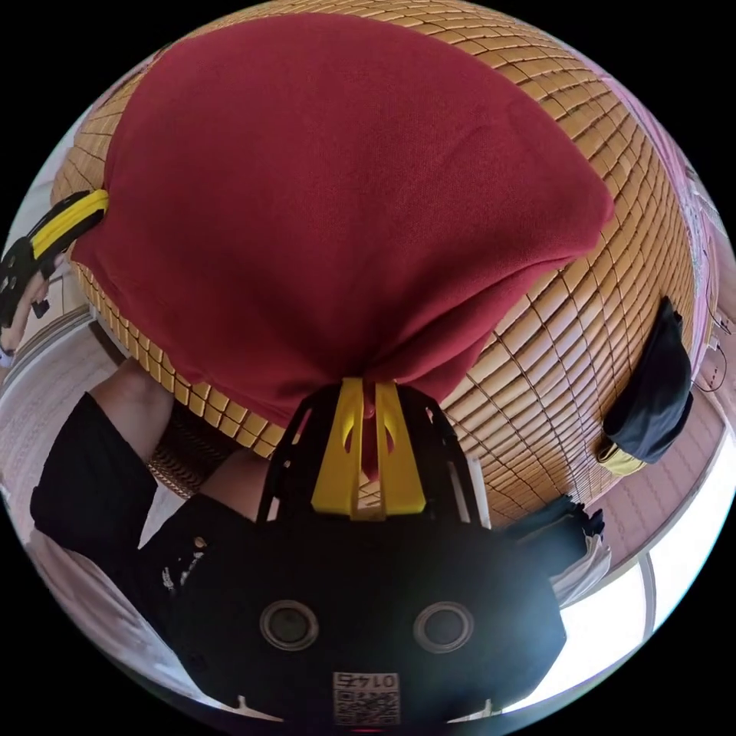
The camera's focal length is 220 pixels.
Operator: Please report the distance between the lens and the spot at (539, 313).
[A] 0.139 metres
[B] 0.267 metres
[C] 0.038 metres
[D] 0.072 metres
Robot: [A]
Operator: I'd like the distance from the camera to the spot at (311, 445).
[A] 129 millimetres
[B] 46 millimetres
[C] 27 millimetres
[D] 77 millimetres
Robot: [D]
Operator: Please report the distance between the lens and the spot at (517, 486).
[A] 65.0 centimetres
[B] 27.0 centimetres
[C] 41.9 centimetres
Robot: [B]
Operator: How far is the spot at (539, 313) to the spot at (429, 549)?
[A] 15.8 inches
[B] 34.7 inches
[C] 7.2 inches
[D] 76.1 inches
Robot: [C]
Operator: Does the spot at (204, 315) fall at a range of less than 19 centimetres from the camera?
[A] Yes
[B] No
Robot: [A]
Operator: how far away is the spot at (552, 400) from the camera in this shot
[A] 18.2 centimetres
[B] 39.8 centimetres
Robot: [A]
